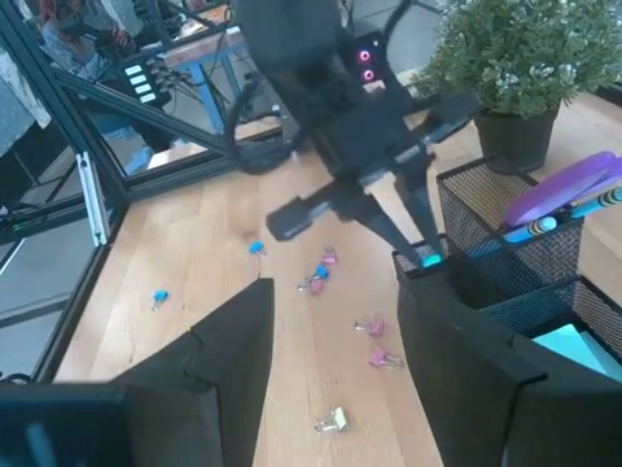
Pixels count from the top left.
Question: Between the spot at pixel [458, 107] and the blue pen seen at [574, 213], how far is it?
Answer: 11.0 cm.

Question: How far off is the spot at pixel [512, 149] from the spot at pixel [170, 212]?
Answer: 48.6 cm.

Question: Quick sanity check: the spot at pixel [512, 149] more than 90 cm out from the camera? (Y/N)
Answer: N.

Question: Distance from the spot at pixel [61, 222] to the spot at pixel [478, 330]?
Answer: 82.1 cm.

